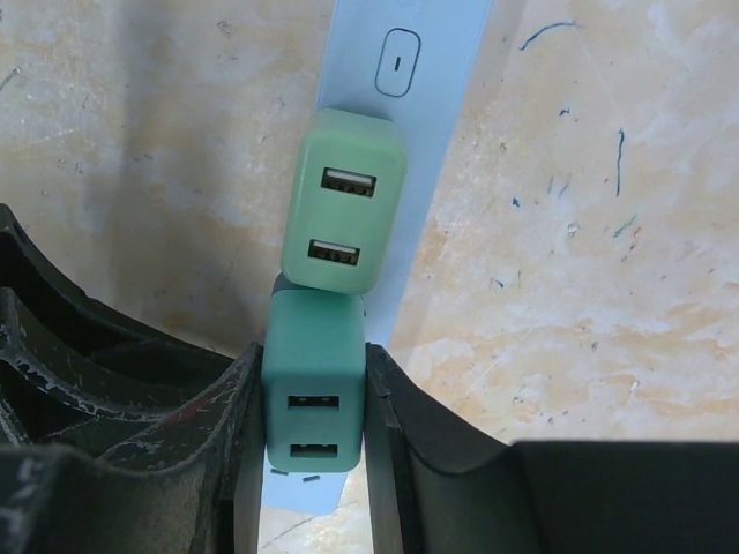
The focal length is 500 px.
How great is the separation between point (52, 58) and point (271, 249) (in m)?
0.104

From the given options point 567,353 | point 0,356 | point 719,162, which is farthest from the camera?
point 567,353

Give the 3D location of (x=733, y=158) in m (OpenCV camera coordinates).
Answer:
(0.132, -0.043, 0.190)

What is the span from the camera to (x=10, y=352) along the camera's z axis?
0.103 metres

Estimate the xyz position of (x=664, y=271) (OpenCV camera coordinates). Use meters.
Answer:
(0.118, -0.002, 0.209)

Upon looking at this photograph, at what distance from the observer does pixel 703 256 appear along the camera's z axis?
206 mm

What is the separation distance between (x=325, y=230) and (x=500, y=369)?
135 millimetres

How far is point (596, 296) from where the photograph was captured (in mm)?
212

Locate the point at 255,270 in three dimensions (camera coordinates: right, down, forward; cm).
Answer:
(-4.7, -0.3, 20.4)

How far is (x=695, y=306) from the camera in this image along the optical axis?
0.215m

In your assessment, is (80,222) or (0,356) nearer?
(0,356)

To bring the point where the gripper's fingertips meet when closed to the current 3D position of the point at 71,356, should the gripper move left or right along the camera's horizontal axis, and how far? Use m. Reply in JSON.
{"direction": "left", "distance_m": 0.064}

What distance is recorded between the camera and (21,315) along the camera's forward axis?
11.0 centimetres

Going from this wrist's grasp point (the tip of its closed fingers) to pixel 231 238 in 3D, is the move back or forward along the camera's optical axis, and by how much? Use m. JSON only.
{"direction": "forward", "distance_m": 0.050}

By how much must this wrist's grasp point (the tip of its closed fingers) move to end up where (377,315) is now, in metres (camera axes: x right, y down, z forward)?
(0.017, -0.008, 0.032)

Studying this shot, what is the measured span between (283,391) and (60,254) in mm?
141

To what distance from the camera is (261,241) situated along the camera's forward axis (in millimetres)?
199

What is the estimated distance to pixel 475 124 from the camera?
0.182 metres

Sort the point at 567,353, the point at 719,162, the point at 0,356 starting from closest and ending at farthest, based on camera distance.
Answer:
the point at 0,356
the point at 719,162
the point at 567,353

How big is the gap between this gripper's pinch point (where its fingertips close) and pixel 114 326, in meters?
0.074

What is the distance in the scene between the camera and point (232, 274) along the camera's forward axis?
205mm

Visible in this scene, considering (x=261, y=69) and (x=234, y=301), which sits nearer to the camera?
(x=261, y=69)

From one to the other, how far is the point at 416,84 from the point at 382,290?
2.67 inches

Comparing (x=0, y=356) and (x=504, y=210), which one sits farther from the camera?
(x=504, y=210)

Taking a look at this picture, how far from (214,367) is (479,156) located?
0.129 meters

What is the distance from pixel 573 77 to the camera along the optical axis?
0.177 m

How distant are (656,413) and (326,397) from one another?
0.620 feet
